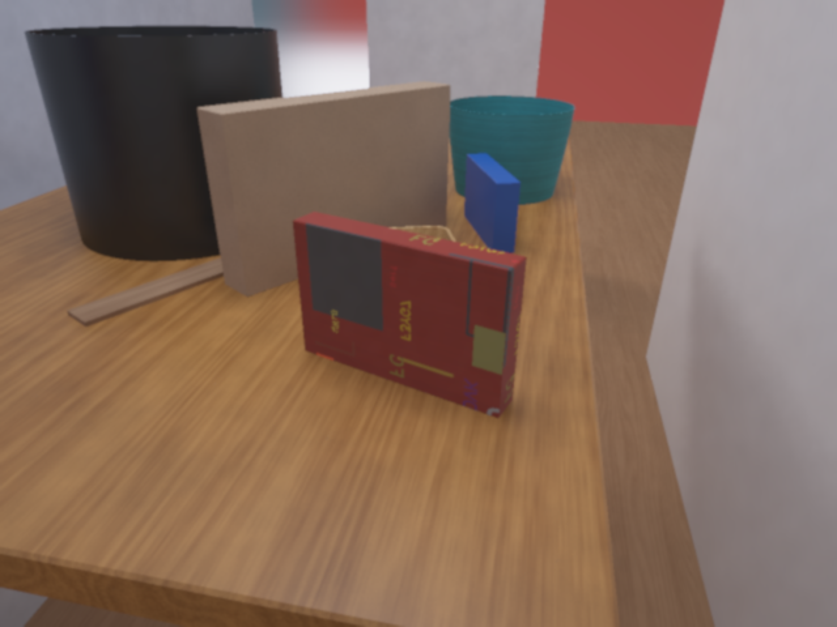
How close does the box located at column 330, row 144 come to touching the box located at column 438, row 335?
10 centimetres

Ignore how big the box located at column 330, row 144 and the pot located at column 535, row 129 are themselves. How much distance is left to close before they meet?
8 centimetres

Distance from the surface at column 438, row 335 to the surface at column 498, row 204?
25 centimetres

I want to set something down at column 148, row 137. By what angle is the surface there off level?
90 deg

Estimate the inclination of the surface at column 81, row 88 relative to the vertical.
0 deg

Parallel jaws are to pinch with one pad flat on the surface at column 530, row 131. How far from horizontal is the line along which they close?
5 deg

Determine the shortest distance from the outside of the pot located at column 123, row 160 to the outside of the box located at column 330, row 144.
6 centimetres

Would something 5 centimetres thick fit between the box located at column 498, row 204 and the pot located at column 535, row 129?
No

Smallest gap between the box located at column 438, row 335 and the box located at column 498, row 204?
22 centimetres

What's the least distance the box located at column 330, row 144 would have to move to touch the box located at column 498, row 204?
3 centimetres

